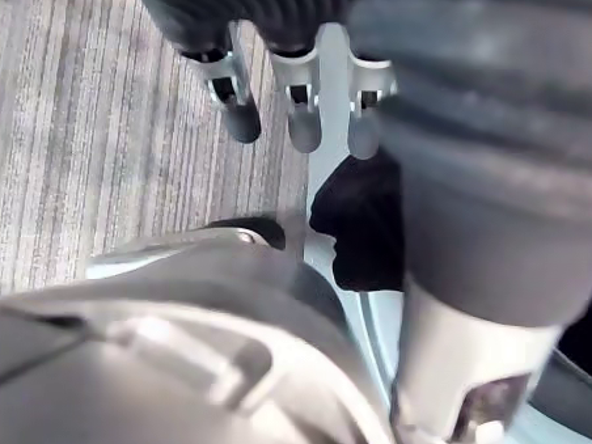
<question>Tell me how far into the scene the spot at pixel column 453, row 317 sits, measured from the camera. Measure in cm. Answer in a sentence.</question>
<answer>From the look of it, the spot at pixel column 453, row 317 is 6.2 centimetres from the camera.</answer>
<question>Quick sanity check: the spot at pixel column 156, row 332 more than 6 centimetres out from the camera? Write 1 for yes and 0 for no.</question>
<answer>1</answer>
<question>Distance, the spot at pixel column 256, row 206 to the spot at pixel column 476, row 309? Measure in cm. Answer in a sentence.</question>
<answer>The straight-line distance between the spot at pixel column 256, row 206 and the spot at pixel column 476, row 309 is 50.6 centimetres.</answer>
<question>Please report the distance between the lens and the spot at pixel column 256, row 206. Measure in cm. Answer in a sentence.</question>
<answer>The distance between the camera and the spot at pixel column 256, row 206 comes out to 55.6 centimetres.</answer>
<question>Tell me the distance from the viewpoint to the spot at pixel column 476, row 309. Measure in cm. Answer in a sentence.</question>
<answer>From where the picture was taken, the spot at pixel column 476, row 309 is about 5.9 centimetres away.</answer>
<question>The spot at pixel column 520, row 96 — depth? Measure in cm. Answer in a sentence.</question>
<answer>The z-distance from the camera to the spot at pixel column 520, row 96 is 4.3 centimetres.</answer>
